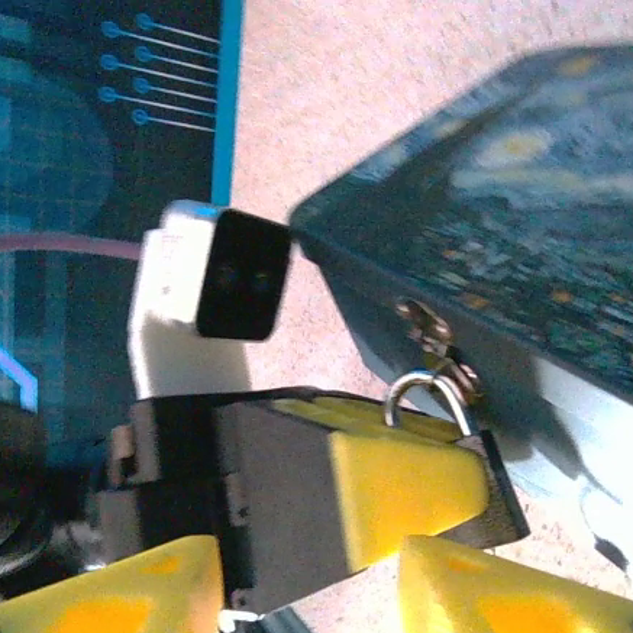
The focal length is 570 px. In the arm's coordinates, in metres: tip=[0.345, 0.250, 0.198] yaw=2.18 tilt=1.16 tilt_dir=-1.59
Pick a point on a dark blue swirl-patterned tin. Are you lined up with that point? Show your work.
Dark blue swirl-patterned tin: at (588, 203)
Where the gripper would land if lowered straight down: (599, 519)
Offset right in the image ≈ 0.001 m
Offset up in the image ≈ 0.075 m
Image right, in the arm's axes = (cos(yaw), sin(yaw)) = (cos(2.18), sin(2.18)) = (-0.572, 0.820)
Image up, in the arm's axes = (-sin(yaw), cos(yaw)) = (-0.820, -0.572)
Move = offset right × image right + offset up × image up = 0.001 × (-0.572, 0.820) + 0.075 × (-0.820, -0.572) = (-0.062, -0.042) m
Target = tip + move = (0.345, 0.250) + (-0.062, -0.042) = (0.283, 0.208) m
Length of the move = √((-0.062)² + (-0.042)²) = 0.075 m
Lined up (within 0.02 m)? 0.075 ≥ 0.02, so no
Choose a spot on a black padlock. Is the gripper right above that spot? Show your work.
Black padlock: at (504, 501)
Where the gripper would land if lowered straight down: (599, 519)
Offset right in the image ≈ -0.019 m
Offset up in the image ≈ 0.003 m
Image right, in the arm's axes = (cos(yaw), sin(yaw)) = (cos(2.18), sin(2.18)) = (-0.572, 0.820)
Image up, in the arm's axes = (-sin(yaw), cos(yaw)) = (-0.820, -0.572)
Move = offset right × image right + offset up × image up = -0.019 × (-0.572, 0.820) + 0.003 × (-0.820, -0.572) = (0.008, -0.017) m
Target = tip + move = (0.345, 0.250) + (0.008, -0.017) = (0.353, 0.233) m
Length of the move = √(0.008² + (-0.017)²) = 0.019 m
Lined up (within 0.02 m)? 0.019 < 0.02, so yes
